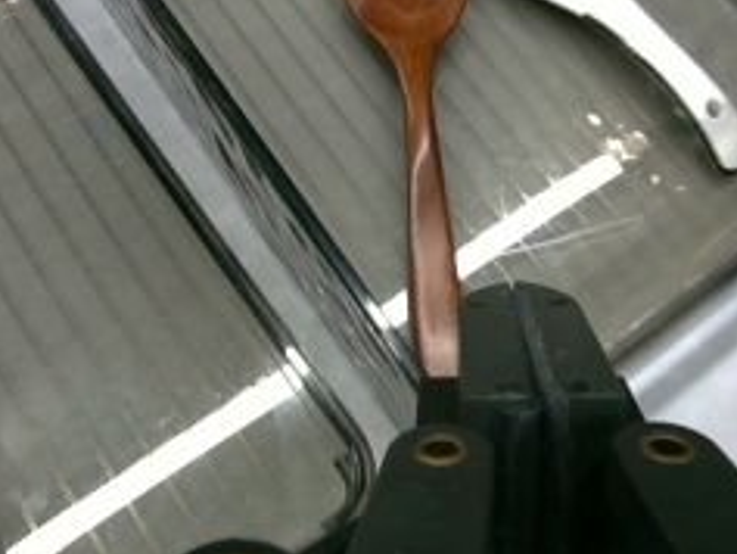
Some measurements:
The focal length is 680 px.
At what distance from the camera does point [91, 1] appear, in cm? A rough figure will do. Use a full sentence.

Relative to the camera, point [91, 1] sits at a depth of 22 cm.

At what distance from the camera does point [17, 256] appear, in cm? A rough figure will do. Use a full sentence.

Relative to the camera, point [17, 256] sits at a depth of 20 cm.

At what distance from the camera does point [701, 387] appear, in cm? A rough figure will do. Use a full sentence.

Relative to the camera, point [701, 387] sits at a depth of 18 cm.

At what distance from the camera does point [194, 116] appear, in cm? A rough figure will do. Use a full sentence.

Relative to the camera, point [194, 116] sits at a depth of 21 cm.

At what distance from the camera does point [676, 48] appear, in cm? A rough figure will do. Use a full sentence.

Relative to the camera, point [676, 48] sits at a depth of 21 cm.

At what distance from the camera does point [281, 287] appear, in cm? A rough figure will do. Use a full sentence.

Relative to the camera, point [281, 287] sits at a depth of 19 cm.

